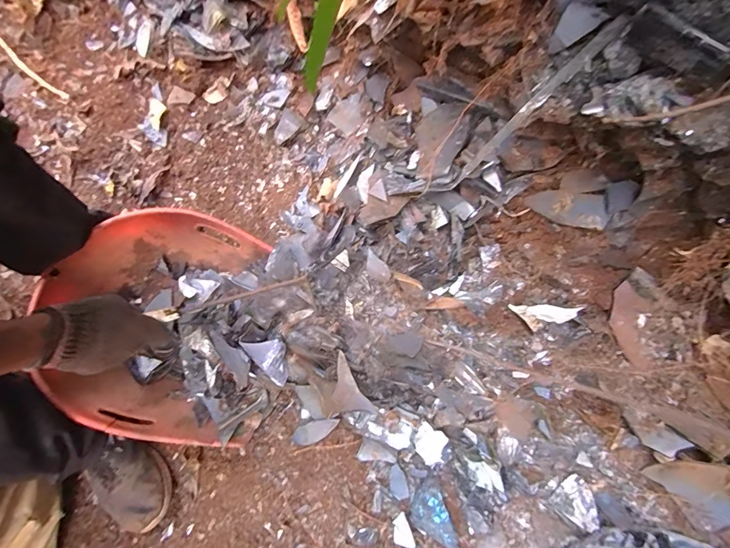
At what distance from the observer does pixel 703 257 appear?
50.2 cm

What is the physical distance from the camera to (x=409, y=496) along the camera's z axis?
0.570 meters

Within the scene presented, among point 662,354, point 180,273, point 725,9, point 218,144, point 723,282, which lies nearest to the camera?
point 725,9

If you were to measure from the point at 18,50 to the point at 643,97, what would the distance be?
129.4 cm

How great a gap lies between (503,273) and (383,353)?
25.2cm

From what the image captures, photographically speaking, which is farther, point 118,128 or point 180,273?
point 118,128

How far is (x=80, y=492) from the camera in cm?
68.4

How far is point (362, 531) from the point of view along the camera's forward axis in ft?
1.879

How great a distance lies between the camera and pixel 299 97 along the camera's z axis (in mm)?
869

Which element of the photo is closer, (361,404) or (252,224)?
(361,404)

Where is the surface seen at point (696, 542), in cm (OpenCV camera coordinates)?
(38.7, 31.4, 44.4)

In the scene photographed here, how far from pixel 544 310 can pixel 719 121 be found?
303mm

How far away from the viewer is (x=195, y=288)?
756 mm

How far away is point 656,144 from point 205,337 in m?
0.743

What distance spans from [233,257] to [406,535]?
587mm

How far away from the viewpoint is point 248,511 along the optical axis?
2.062 ft

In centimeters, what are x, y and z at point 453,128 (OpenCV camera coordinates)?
(16.2, -26.8, 70.0)

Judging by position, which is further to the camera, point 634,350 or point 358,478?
point 358,478

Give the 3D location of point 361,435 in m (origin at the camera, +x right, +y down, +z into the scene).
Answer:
(-0.006, 0.260, 0.612)

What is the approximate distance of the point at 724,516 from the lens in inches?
17.95

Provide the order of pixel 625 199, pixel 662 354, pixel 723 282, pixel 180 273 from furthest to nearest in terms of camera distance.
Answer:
pixel 180 273 > pixel 625 199 > pixel 662 354 > pixel 723 282

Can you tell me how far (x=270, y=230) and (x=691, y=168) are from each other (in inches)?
28.33

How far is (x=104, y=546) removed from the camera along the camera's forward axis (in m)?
0.644
